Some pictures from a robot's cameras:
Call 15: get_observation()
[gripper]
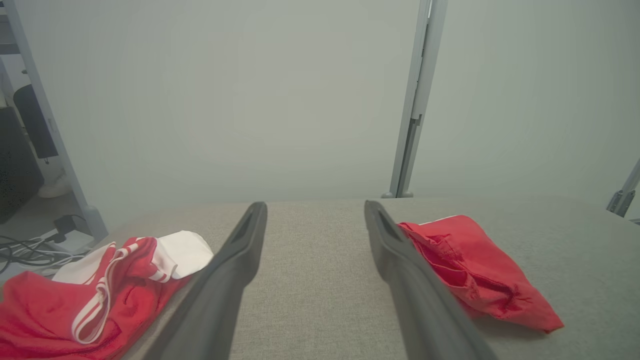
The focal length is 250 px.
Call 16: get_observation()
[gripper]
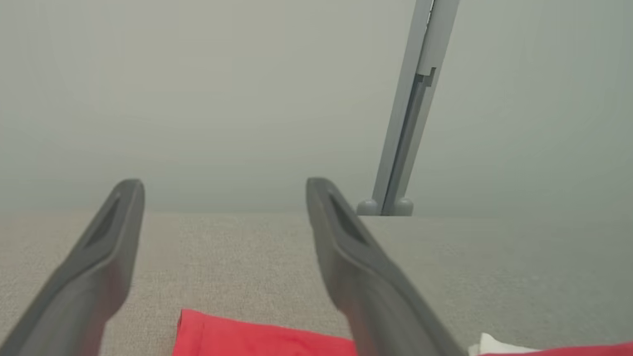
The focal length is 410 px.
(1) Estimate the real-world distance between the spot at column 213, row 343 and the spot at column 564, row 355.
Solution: Roughly 21.8 cm.
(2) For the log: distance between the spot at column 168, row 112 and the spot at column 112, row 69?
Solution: Roughly 11.4 cm.
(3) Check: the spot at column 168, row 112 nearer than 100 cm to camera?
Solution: Yes.
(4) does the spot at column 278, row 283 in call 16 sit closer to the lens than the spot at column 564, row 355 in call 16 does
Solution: No.
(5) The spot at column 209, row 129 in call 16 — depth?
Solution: Roughly 69.4 cm.
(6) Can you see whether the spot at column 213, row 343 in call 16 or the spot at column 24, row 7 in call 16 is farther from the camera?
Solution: The spot at column 24, row 7 in call 16.
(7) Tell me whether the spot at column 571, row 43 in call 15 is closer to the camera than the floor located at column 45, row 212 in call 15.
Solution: Yes.
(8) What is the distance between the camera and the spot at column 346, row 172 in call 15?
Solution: Roughly 80.1 cm.
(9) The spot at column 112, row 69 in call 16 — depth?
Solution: Roughly 60.1 cm.
